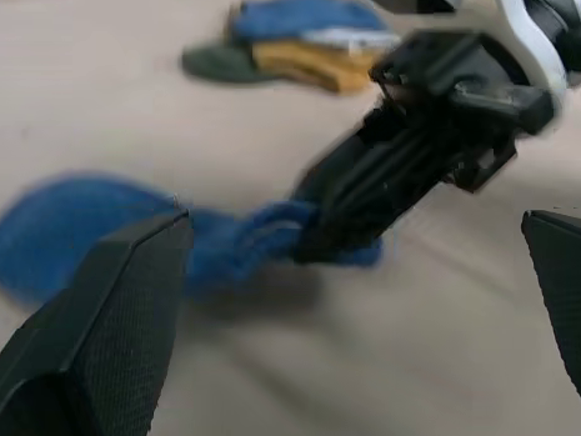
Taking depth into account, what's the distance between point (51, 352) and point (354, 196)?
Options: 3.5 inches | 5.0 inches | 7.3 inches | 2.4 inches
5.0 inches
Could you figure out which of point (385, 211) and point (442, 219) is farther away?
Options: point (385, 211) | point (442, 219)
point (442, 219)
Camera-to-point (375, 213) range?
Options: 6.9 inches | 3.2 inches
6.9 inches
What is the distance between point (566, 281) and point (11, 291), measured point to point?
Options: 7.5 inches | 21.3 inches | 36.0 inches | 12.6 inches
7.5 inches
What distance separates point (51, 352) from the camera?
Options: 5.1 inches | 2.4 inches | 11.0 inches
2.4 inches
